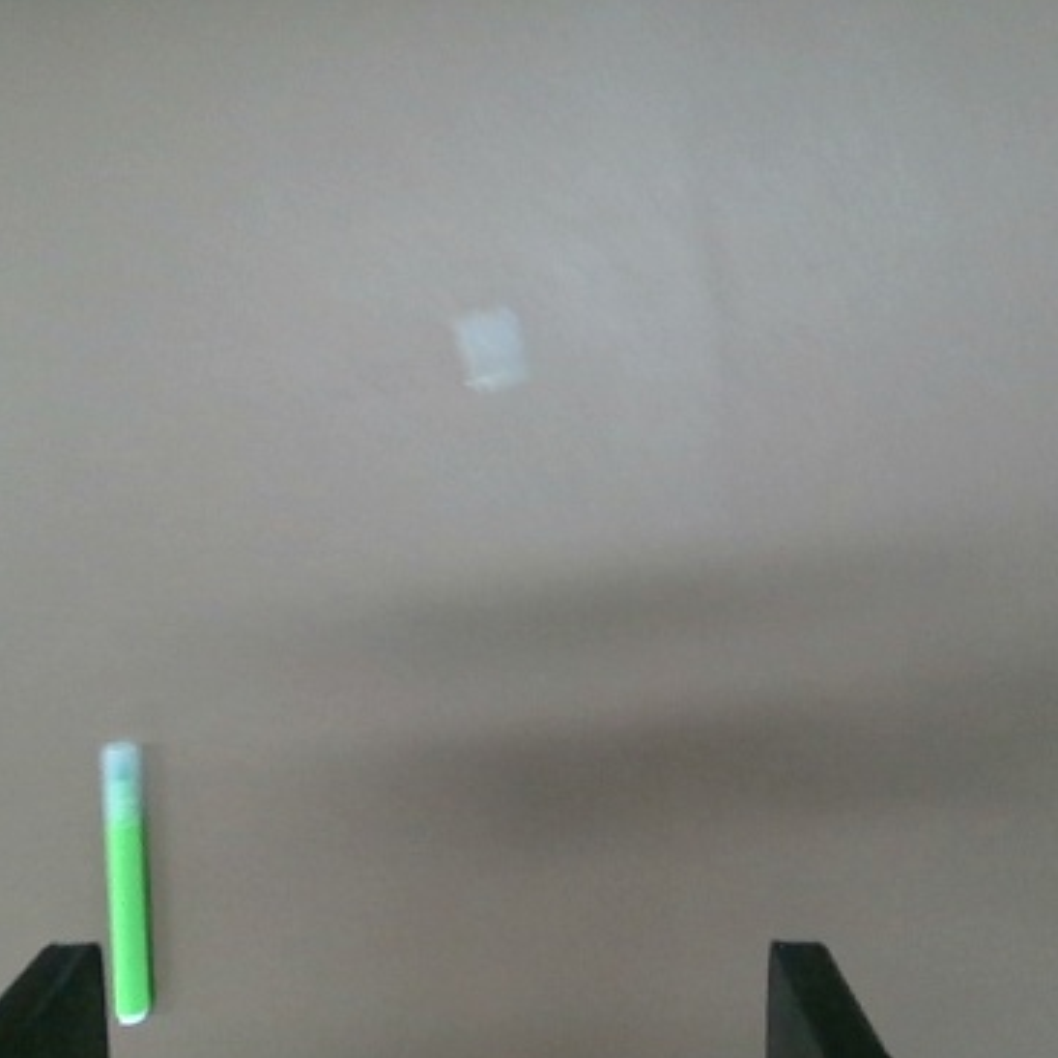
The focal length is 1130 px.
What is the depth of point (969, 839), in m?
0.475
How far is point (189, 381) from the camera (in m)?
0.482
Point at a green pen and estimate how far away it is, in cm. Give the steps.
Pixel: (126, 882)
Edge pixels: (120, 743), (133, 1021)
Apparent span = sqrt((133 - 120)^2 + (1021 - 743)^2) = 278 px
Real span: about 13.2 cm
Distance = focal length * real span / apparent span = 1130 * 13.2 / 278 = 53.7 cm
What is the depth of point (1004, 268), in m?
0.444
